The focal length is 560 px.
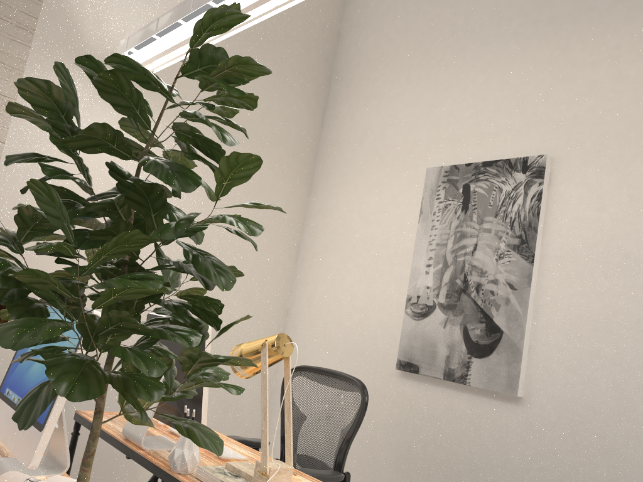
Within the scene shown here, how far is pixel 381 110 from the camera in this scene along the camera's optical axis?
3750 mm

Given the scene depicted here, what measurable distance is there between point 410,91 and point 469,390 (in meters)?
1.91

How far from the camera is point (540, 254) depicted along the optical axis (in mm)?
2703

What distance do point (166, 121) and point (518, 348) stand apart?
7.66 feet

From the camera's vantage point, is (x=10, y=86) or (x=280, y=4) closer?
(x=280, y=4)

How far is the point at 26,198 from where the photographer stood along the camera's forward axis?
9.24 feet

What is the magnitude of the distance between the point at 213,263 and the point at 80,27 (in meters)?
2.71

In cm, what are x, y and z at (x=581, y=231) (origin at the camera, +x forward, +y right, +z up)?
(259, 121, 8)

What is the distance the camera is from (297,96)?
4.02 metres

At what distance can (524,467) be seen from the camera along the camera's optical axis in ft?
8.30

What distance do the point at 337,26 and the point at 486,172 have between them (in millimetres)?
1983

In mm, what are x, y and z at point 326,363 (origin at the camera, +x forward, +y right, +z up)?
(3579, 34, -734)

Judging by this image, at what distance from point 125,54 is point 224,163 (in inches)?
93.1

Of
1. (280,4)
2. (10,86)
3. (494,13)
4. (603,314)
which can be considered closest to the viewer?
(280,4)

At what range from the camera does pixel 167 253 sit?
334 centimetres

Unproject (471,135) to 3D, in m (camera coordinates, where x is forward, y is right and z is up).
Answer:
(3.16, 0.85, 0.65)

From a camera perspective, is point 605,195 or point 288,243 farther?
point 288,243

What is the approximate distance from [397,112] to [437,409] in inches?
74.0

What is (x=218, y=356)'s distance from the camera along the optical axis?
83 centimetres

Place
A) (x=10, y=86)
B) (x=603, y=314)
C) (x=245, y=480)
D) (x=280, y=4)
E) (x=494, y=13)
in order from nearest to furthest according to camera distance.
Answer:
(x=245, y=480) < (x=280, y=4) < (x=603, y=314) < (x=10, y=86) < (x=494, y=13)

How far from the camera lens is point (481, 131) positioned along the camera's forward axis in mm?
3118

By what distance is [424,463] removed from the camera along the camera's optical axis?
2903 mm

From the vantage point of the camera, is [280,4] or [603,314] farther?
[603,314]
